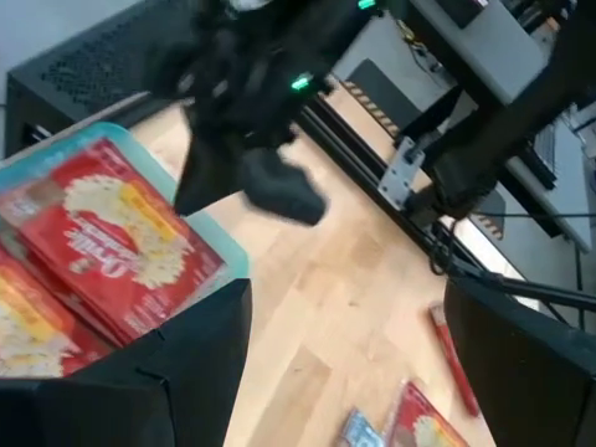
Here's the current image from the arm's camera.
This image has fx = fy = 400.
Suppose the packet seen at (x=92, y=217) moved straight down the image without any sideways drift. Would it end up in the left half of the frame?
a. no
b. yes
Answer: b
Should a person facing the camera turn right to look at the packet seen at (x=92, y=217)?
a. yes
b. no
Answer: a
